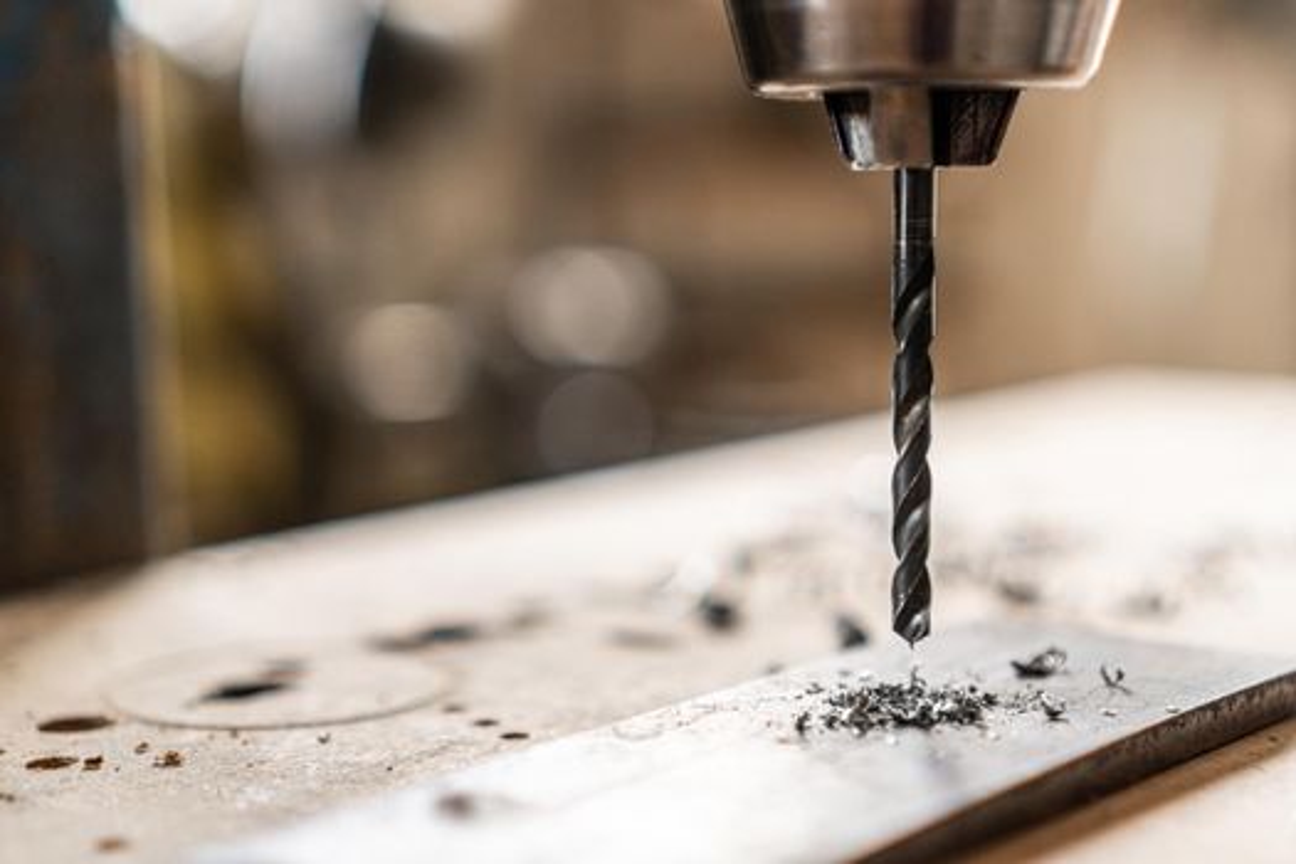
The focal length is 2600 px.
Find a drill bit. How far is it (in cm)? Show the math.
Position in the image: (912, 401)
Edges: (912, 169), (912, 643)
Span in the image = 643 − 169 = 474 px
True span ≈ 7.3 cm
Distance = focal length × true span ÷ span in the image = 2600 × 7.3 ÷ 474 = 40.0 cm
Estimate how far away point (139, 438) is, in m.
0.574
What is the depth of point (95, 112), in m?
0.554
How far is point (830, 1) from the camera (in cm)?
37.1
